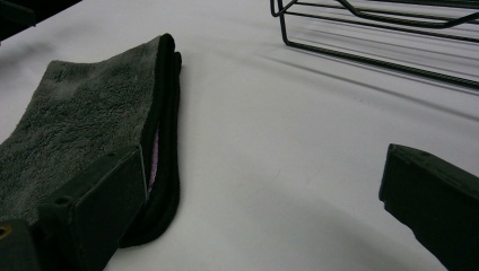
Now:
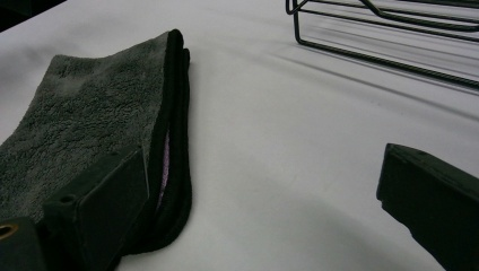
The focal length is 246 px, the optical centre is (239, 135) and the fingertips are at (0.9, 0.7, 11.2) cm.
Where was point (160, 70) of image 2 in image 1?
[151, 73]
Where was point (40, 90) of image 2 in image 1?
[36, 95]
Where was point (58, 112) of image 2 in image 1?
[53, 115]
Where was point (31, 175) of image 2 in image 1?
[25, 175]
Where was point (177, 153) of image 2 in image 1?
[166, 150]
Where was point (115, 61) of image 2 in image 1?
[109, 65]
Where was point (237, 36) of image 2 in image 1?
[228, 39]
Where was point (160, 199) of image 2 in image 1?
[148, 194]
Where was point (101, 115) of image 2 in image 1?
[94, 117]
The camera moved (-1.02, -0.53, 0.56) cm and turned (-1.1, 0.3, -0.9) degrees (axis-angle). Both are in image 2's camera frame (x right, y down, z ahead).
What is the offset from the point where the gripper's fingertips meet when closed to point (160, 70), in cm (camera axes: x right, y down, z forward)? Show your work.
Match in image 1: (151, 73)
Lens distortion: small
With the camera's turn undone = (151, 73) rotated by (1.1, -0.3, 0.9) degrees = (150, 66)
Disparity in x = 150 − 160 = -10 px
Pixels from centre = 150 − 239 = -89 px
Depth = (focal length × move right − pixels from centre × move ahead) ÷ disparity = (246 × (-1.02) − (-89) × 0.56) ÷ (-10) = (-250.92 − (-49.84)) ÷ (-10) = -201.08 ÷ (-10) = 20.1 cm
Right of the camera = (x − centre x) × depth ÷ focal length = (160 − 239) × 20.1 ÷ 246 = -6.5 cm
Down from the camera = (y − centre y) × depth ÷ focal length = (70 − 135) × 20.1 ÷ 246 = -5.3 cm
Offset = (right, down, depth) − fingertips = (-6.5, -5.3, 20.1) − (0.9, 0.7, 11.2) = (-7.4, -6.0, 8.9) cm
Between the fingers? no
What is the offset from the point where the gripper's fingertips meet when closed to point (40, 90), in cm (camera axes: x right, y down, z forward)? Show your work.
Match in image 1: (36, 95)
Lens distortion: small
With the camera's turn undone = (36, 95) rotated by (1.1, -0.3, 0.9) degrees = (34, 87)
Disparity in x = 34 − 40 = -6 px, too small to triangulate
Depth ≈ 24.1 cm
Right of the camera ≈ -19.7 cm
Down from the camera ≈ -4.4 cm
Offset = (right, down, depth) − fingertips = (-19.7, -4.4, 24.1) − (0.9, 0.7, 11.2) = (-20.6, -5.1, 12.9) cm
Between the fingers? no
